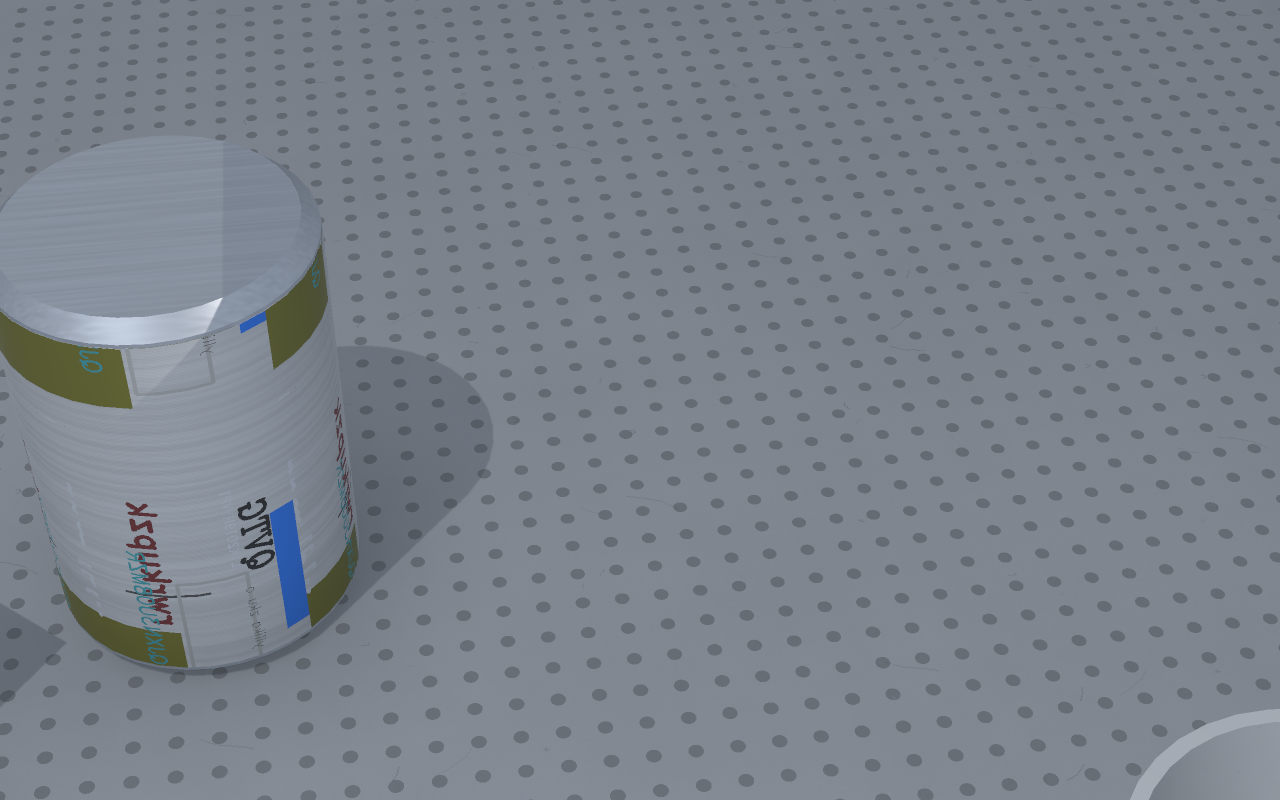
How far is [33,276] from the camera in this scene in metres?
0.415

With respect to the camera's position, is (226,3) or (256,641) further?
(226,3)

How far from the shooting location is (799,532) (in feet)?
1.691

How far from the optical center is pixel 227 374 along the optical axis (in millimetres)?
418

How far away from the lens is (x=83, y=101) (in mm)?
661

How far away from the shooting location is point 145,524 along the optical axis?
17.32 inches

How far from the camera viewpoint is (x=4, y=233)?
426mm

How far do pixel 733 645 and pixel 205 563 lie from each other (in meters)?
0.130

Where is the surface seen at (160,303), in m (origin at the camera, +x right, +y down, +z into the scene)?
(-0.099, -0.020, 0.409)

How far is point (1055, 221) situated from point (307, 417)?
0.903 ft

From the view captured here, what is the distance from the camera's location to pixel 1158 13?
0.712 metres

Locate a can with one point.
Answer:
(180, 397)

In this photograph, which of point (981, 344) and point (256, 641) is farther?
point (981, 344)

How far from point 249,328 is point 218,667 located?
10.1 centimetres

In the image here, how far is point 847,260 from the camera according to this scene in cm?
60.2

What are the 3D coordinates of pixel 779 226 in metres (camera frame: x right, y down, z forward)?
(0.043, -0.054, 0.614)

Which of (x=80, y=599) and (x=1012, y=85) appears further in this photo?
(x=1012, y=85)
